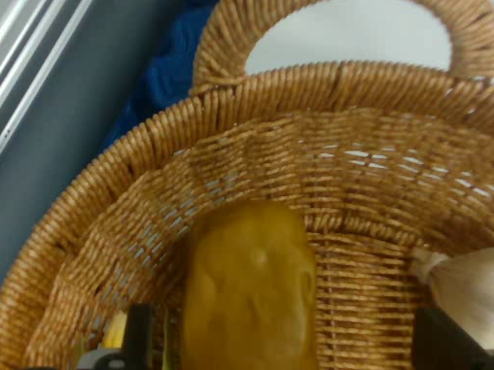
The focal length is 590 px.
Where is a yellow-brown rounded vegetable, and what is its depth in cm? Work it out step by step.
Position in the image: (248, 349)
Edges: (182, 311), (314, 306)
Size in pixels = √((314 − 182)² + (311 − 306)²) = 132 px
Physical size ≈ 5.5 cm
Distance from the camera = focal length × physical size / size in pixels = 590 × 5.5 / 132 = 24.6 cm
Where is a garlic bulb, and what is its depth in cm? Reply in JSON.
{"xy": [460, 281], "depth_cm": 25.6}
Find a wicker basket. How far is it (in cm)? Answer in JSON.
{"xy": [378, 150], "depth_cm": 26.4}
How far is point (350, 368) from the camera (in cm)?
27.3
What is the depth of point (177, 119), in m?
0.238
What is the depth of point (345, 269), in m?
0.286
